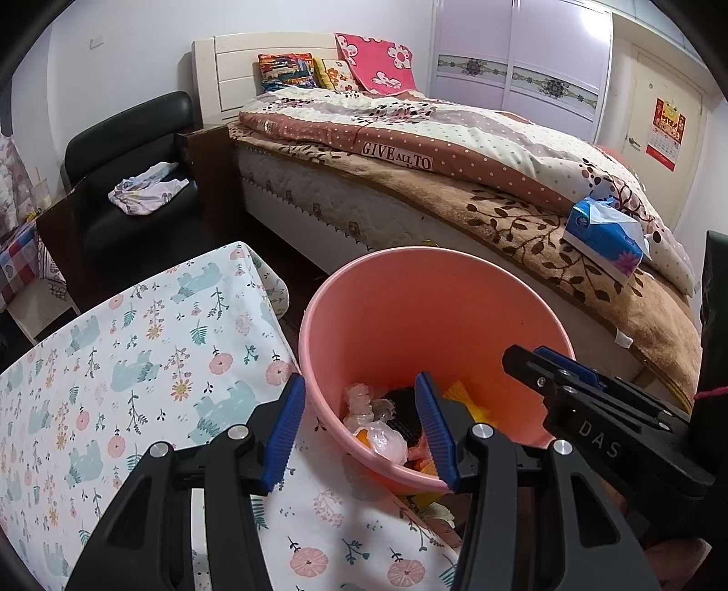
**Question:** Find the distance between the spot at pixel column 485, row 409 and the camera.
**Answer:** 12.0 inches.

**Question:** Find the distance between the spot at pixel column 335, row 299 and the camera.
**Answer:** 9.3 inches.

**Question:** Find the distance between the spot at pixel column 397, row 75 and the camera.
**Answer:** 66.7 inches.

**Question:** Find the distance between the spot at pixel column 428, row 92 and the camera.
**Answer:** 89.3 inches.

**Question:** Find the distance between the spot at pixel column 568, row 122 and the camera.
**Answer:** 57.7 inches.

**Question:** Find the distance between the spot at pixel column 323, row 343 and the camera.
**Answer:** 8.6 inches.

